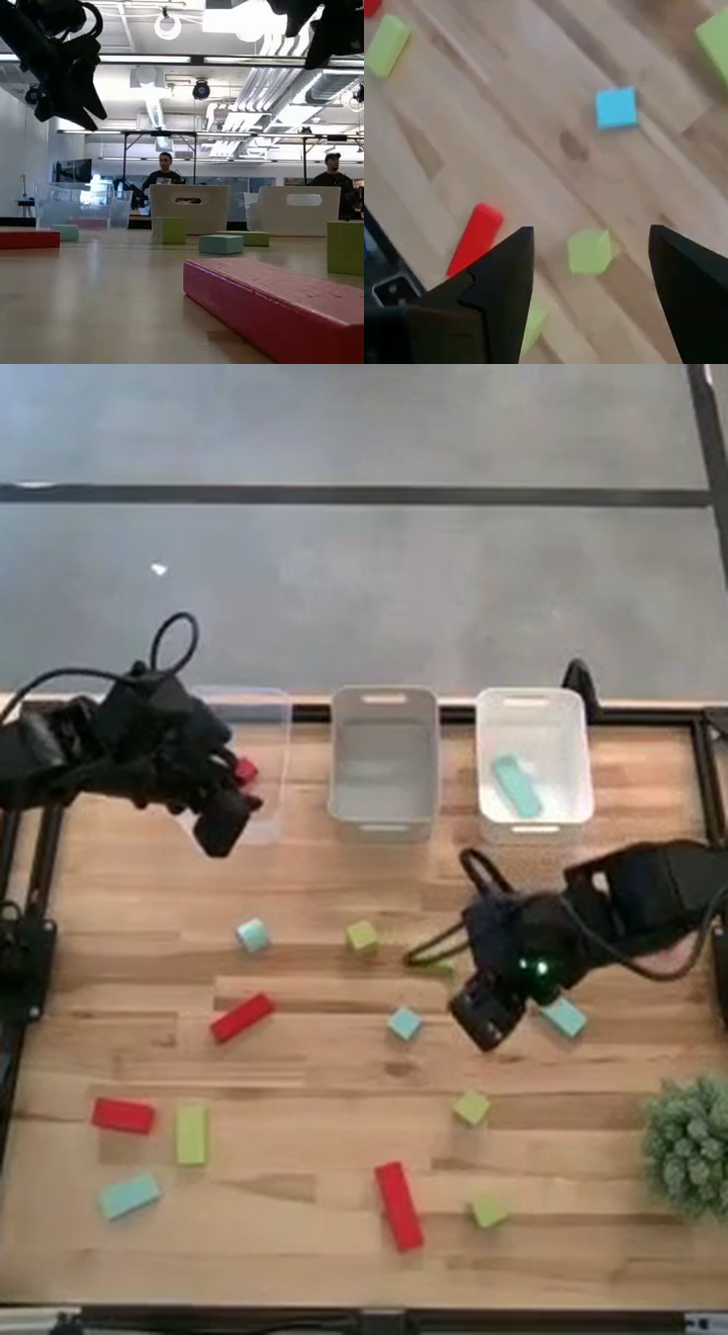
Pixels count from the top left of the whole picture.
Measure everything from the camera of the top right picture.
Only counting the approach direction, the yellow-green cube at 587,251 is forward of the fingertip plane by 5.4in.
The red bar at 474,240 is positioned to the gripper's left.
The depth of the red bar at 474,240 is 13.1in.
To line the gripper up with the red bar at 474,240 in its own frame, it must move 4.5in down.
